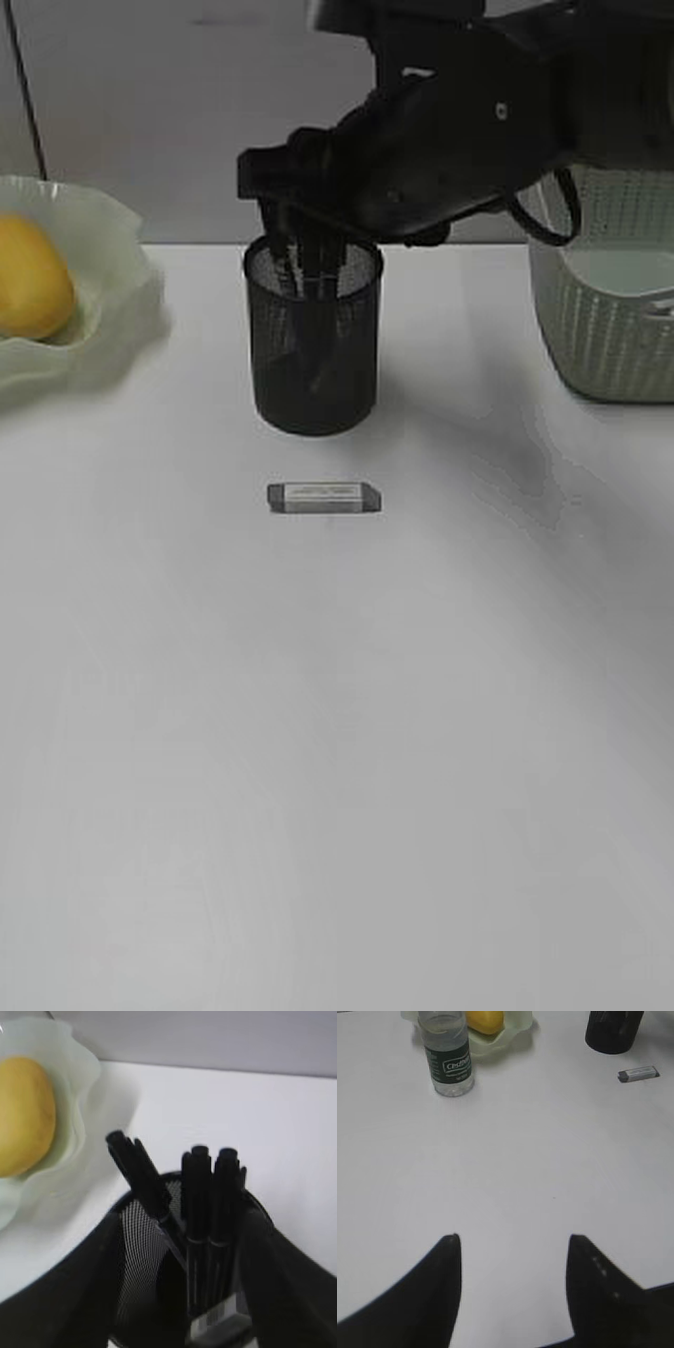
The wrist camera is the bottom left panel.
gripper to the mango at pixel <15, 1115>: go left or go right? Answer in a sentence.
The answer is left.
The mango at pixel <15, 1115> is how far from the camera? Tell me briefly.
28.0 cm from the camera.
